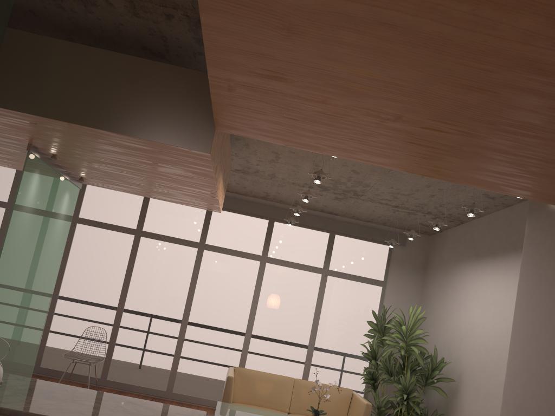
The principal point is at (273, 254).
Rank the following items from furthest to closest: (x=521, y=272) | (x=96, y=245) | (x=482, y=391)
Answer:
(x=96, y=245)
(x=482, y=391)
(x=521, y=272)

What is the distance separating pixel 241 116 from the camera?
3.01 meters

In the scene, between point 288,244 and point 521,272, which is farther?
point 288,244

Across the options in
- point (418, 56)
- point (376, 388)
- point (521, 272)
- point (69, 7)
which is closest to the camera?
point (418, 56)

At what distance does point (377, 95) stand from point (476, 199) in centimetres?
373

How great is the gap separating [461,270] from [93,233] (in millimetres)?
5546

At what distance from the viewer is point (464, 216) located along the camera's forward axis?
6423 millimetres

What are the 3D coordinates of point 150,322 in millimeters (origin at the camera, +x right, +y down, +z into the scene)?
(-1934, 1058, 7483)

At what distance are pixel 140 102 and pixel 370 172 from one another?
2.92 m

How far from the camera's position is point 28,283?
180 inches

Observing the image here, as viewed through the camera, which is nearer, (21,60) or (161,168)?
(21,60)

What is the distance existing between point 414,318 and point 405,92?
4349mm

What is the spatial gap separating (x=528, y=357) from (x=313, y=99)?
2499 mm

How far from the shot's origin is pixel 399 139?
288 centimetres

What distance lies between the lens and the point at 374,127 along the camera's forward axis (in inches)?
110

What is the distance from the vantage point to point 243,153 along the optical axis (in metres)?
5.65

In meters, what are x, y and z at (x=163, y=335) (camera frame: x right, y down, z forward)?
(-1.72, 1.26, 7.48)

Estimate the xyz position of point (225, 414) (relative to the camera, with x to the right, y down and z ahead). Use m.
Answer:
(-0.48, 1.58, 4.72)

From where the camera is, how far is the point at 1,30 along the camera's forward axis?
10.7 ft

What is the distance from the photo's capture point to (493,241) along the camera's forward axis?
5.86 m

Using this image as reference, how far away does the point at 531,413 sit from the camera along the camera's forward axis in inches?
133

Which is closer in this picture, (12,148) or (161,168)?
(161,168)

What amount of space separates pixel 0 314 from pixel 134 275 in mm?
3382
